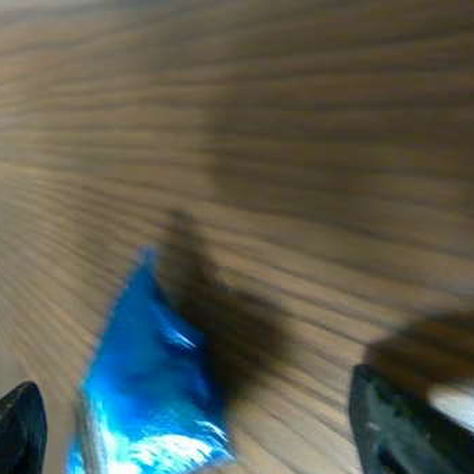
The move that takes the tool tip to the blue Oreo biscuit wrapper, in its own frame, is 0.4 inches left, 0.7 inches down and 0.4 inches forward.
